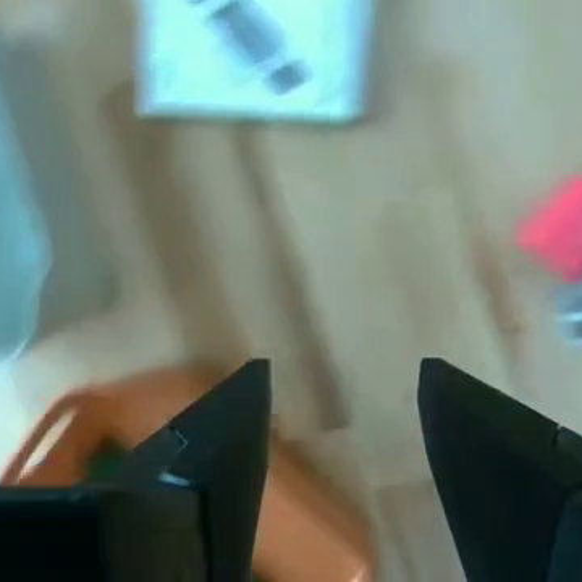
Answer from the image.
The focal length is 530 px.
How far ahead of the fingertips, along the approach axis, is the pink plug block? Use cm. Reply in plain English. Looks like 13.1 centimeters.
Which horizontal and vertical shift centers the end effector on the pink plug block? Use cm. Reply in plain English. Move 10.9 centimeters right and 0.5 centimeters up to align with the pink plug block.
